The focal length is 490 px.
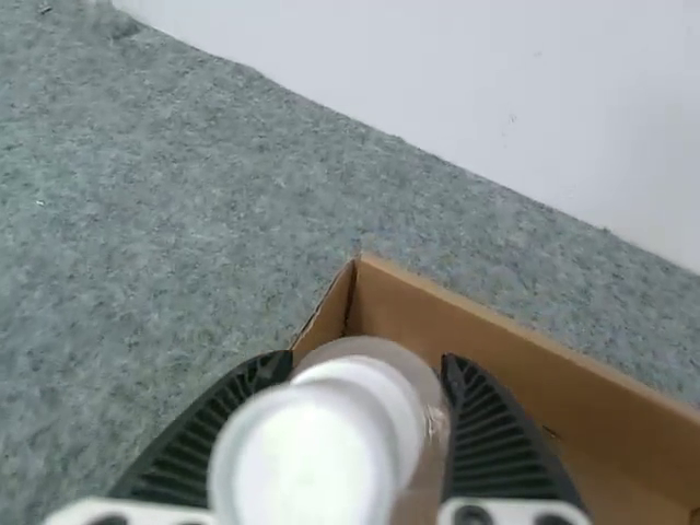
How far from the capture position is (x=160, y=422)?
0.627ft

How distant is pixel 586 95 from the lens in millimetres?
227

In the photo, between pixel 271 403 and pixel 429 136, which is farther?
pixel 429 136

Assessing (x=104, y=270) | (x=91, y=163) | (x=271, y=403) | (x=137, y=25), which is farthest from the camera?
(x=137, y=25)

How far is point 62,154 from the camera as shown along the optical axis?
0.861 feet

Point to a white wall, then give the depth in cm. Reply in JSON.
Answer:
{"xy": [459, 77], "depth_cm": 25.2}

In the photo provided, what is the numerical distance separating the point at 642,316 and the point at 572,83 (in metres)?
0.118

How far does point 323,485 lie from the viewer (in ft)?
0.252

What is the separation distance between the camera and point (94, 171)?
0.257 metres

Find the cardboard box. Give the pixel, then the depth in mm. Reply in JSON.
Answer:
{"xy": [514, 350], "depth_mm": 174}

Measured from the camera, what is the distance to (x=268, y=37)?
295 mm

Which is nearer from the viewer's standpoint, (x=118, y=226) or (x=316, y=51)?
(x=118, y=226)

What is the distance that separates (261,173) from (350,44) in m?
0.085

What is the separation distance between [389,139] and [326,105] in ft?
0.153

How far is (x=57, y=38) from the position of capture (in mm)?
317

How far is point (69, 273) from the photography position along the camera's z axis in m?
0.223

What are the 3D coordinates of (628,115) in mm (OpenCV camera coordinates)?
(121, -67, 224)

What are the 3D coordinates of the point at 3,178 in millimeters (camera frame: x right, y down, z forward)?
(-181, -43, 250)

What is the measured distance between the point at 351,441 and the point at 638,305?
22.0 centimetres
